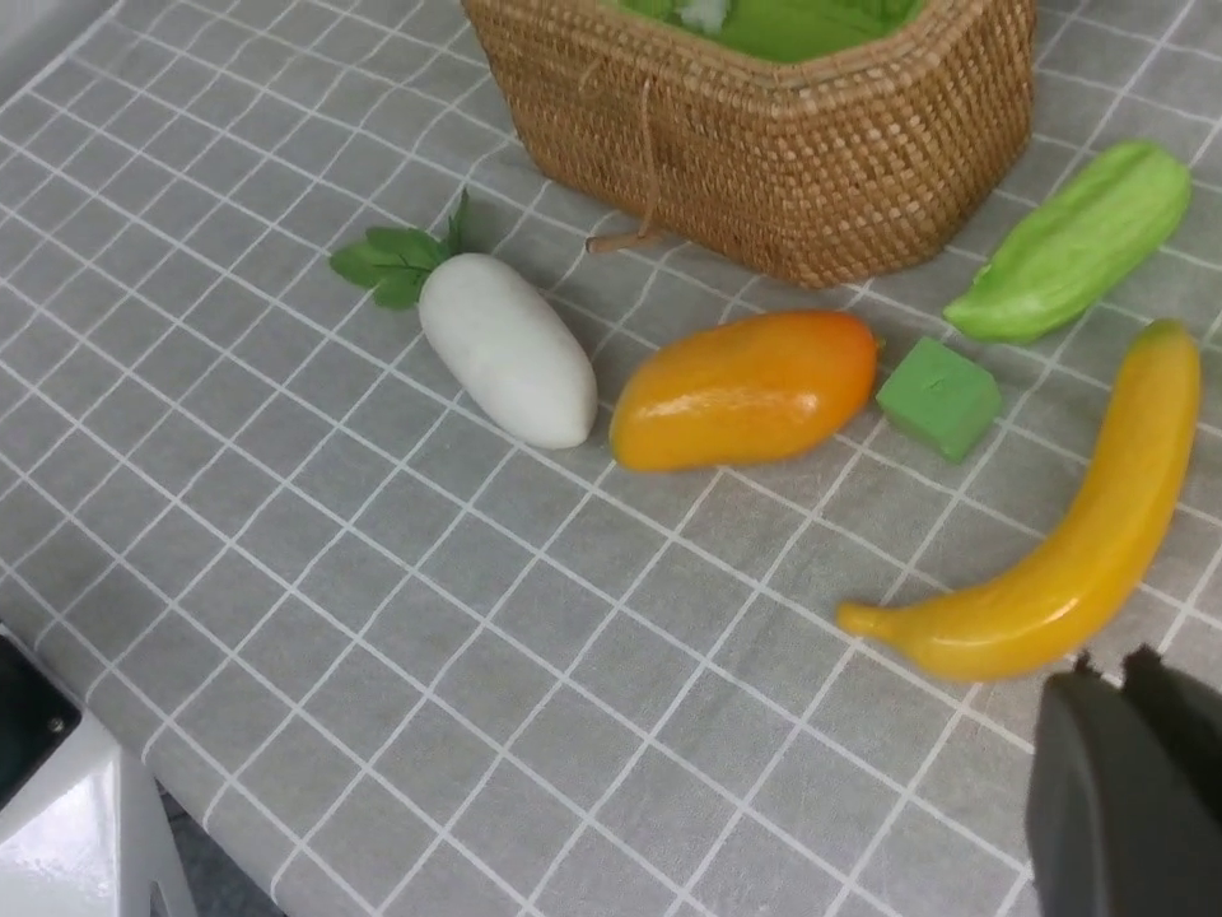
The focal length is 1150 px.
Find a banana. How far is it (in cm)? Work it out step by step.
Location: (1071, 547)
Endpoints: (917, 665), (1198, 411)
Apparent size = √((1198 - 917)² + (665 - 411)²) = 379 px
Actual size ≈ 15.0 cm
Distance = focal length × actual size / apparent size = 1150 × 15.0 / 379 = 45.5 cm
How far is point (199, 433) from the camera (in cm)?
63.0
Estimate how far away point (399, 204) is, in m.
0.681
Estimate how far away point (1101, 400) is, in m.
0.498
